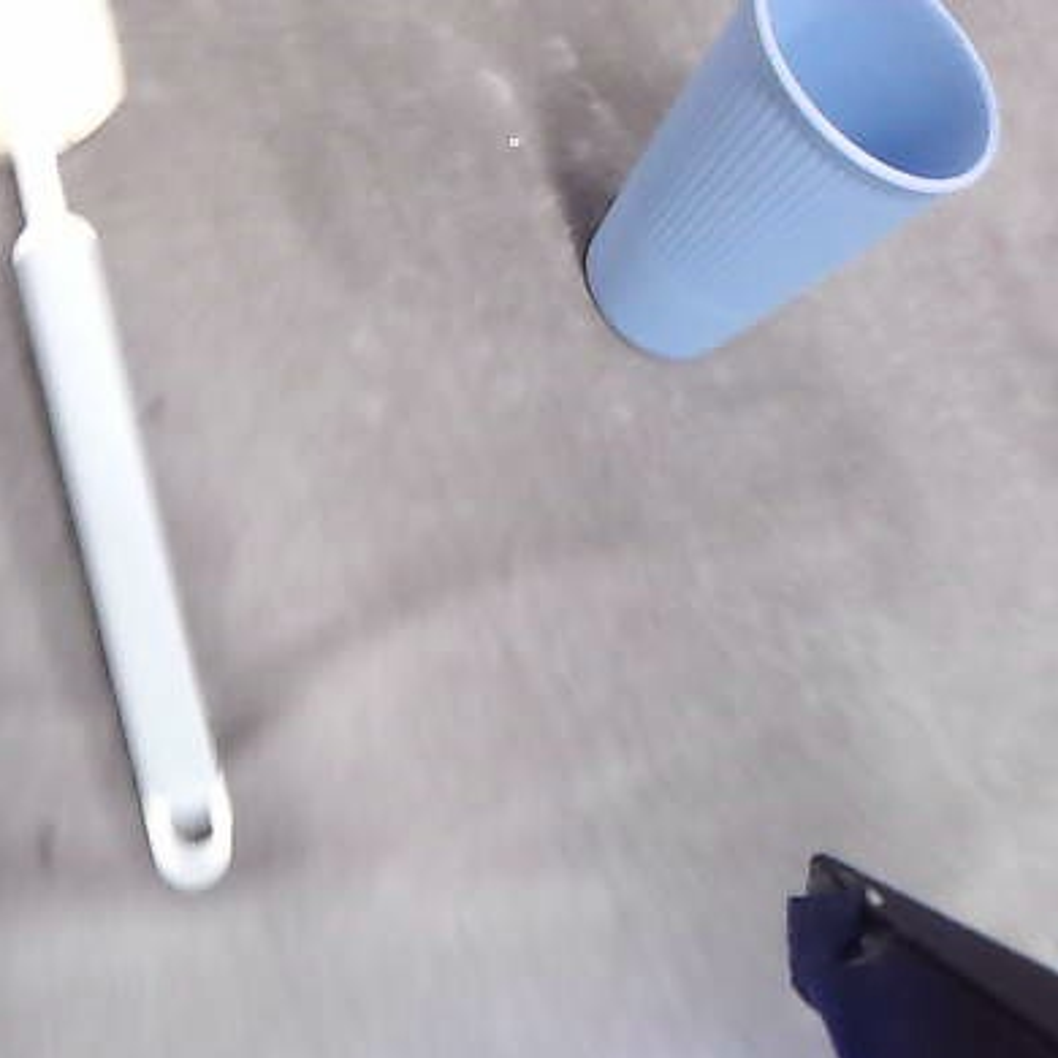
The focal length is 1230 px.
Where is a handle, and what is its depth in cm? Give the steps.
Location: (188, 815)
Edge pixels: (45, 211), (204, 884)
Span in the image = √((204 − 45)² + (884 − 211)²) = 692 px
Real span ≈ 17.9 cm
Depth = focal length × real span / span in the image = 1230 × 17.9 / 692 = 31.8 cm
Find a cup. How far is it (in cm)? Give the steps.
Location: (864, 88)
Edge pixels: (707, 55), (843, 265)
Span in the image = √((843 − 707)² + (265 − 55)²) = 250 px
Real span ≈ 7.0 cm
Depth = focal length × real span / span in the image = 1230 × 7.0 / 250 = 34.4 cm
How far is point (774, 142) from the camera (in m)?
0.325
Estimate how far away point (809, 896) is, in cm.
10.6
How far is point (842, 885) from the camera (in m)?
0.101
